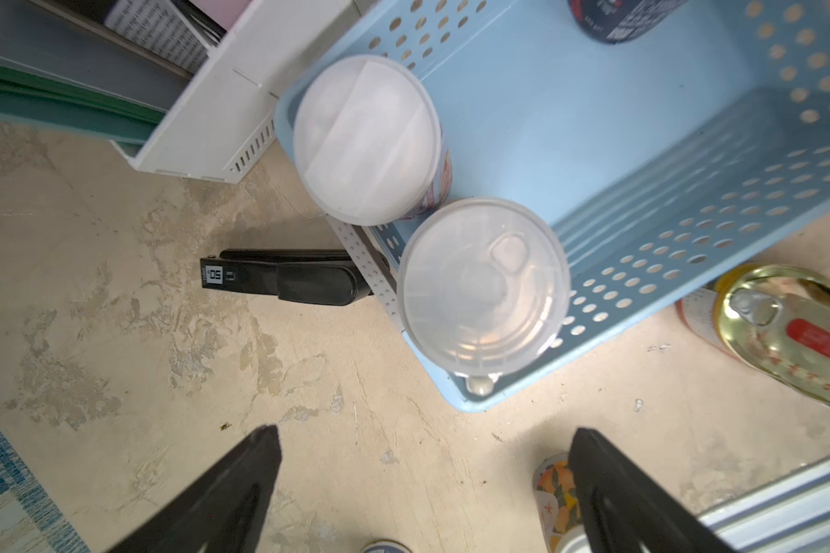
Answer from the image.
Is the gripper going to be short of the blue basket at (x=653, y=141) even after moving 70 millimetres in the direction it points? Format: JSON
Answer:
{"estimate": true}
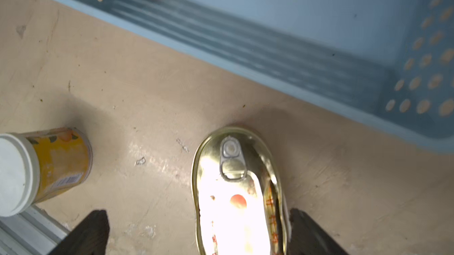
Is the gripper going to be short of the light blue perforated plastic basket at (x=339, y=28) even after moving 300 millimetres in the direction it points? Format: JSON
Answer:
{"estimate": false}
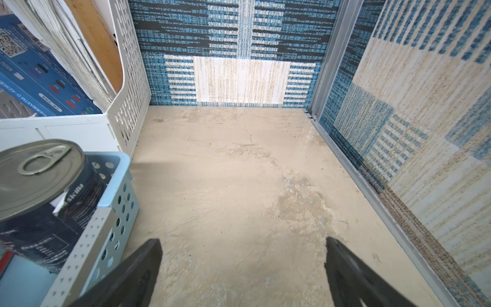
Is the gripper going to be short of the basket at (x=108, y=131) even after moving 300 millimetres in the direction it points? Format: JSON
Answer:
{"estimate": false}
